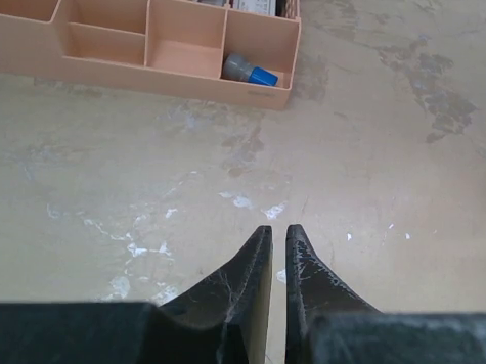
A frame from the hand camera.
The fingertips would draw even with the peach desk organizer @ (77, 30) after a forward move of 30 cm.
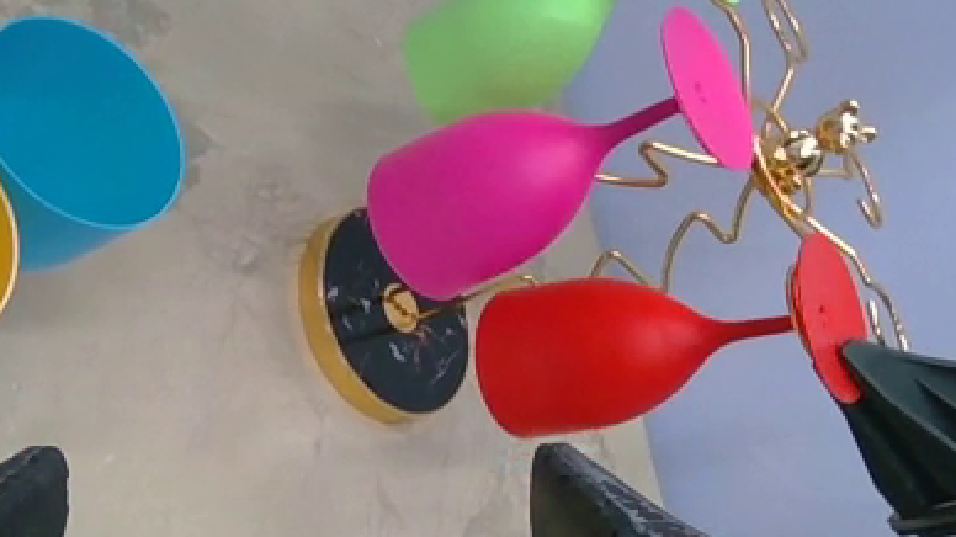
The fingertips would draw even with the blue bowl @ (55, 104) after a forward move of 24 cm.
